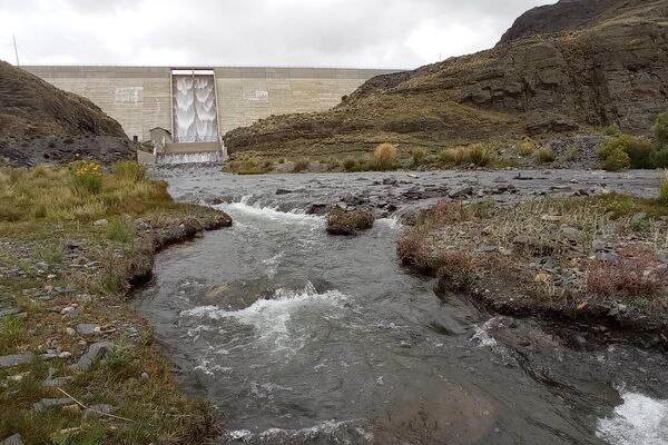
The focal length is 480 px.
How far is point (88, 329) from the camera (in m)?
5.46
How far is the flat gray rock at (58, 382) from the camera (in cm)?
417.4
